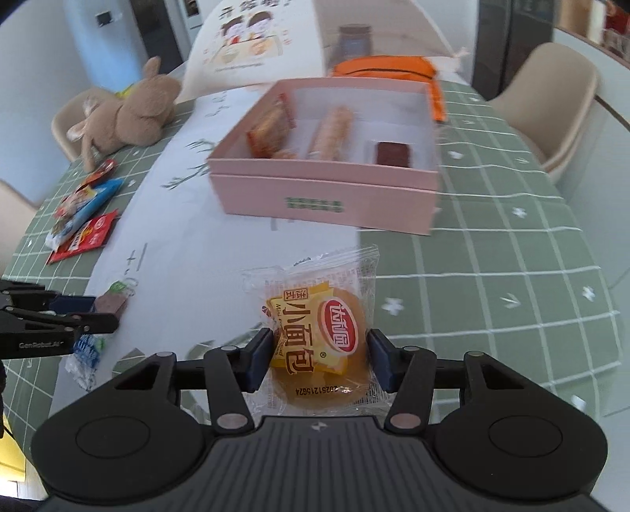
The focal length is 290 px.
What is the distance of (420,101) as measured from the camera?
1.045 feet

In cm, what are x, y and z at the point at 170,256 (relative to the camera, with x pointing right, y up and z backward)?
(-14.9, 0.8, -27.0)

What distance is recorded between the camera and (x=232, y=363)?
9.1 cm

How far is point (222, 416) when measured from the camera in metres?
0.057

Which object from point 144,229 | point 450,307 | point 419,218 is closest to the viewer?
point 450,307

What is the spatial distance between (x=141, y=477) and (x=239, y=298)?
0.659 feet

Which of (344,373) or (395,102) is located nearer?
(344,373)

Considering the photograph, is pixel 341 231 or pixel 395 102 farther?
pixel 395 102

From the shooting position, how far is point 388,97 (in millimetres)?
327

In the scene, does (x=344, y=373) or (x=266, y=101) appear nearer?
(x=344, y=373)

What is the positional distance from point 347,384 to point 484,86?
207.9 centimetres

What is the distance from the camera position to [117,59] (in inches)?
70.67

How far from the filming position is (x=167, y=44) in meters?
2.522

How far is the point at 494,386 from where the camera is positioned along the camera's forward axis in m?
0.071

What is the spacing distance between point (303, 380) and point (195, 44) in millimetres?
699

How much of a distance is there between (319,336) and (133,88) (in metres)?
0.544

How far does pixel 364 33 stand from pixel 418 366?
2.126ft

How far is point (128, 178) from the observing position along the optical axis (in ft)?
1.261

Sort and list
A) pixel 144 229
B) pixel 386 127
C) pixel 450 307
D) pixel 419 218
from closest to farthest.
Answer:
1. pixel 450 307
2. pixel 419 218
3. pixel 144 229
4. pixel 386 127

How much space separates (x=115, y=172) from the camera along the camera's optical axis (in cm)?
40.6

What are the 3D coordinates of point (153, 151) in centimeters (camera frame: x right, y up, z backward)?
(-28.2, 19.5, -42.0)

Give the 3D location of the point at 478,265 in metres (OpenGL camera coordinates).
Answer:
(0.136, 0.000, -0.223)

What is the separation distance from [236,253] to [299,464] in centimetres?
23.2
